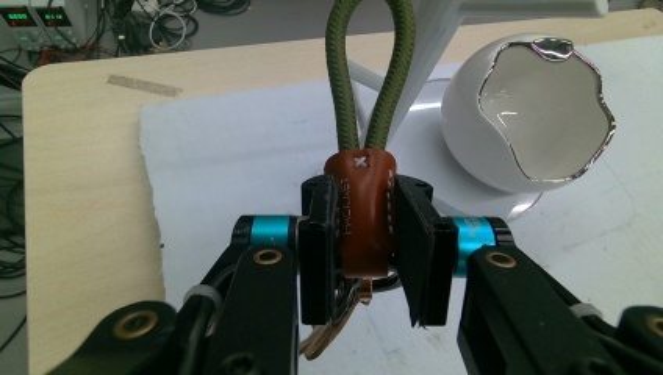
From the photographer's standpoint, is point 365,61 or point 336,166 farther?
point 365,61

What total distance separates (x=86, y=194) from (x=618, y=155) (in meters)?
0.553

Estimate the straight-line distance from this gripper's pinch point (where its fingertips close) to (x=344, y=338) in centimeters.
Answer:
16.8

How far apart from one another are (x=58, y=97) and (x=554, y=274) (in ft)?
1.580

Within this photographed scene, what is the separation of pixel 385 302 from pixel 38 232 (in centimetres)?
27.0

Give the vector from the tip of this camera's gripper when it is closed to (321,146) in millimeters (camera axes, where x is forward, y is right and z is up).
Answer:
(204, -19, 46)

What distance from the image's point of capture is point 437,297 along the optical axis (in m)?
0.077

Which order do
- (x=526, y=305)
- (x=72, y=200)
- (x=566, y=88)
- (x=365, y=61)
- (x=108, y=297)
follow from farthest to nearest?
(x=365, y=61), (x=566, y=88), (x=72, y=200), (x=108, y=297), (x=526, y=305)

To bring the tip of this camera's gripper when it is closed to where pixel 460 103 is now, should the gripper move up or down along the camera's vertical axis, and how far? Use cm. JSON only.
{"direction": "up", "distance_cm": 7.4}

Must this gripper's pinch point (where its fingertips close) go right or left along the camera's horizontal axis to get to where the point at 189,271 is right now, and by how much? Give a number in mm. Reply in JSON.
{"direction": "left", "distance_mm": 113}

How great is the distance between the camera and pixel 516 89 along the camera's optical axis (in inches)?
12.66

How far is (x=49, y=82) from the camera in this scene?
314 mm

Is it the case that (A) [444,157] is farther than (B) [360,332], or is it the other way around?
(A) [444,157]

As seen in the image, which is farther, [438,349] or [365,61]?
[365,61]

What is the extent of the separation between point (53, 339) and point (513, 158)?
345 millimetres

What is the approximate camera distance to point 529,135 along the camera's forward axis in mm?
333

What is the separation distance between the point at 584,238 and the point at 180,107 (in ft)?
1.332

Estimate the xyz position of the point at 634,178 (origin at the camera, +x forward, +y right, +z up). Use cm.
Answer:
(38.6, 34.6, 1.0)

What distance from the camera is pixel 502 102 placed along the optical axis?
32.8 centimetres

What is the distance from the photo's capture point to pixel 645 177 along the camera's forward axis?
390mm

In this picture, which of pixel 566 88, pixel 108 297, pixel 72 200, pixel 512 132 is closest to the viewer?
pixel 108 297

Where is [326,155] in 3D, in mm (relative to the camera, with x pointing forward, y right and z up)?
(314, -5, 29)

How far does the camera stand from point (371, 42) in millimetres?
423

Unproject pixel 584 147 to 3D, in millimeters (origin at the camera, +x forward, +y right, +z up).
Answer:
(291, 218, 34)

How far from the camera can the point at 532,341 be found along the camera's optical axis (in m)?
0.050

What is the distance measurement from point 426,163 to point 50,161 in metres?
0.324

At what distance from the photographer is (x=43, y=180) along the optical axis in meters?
0.272
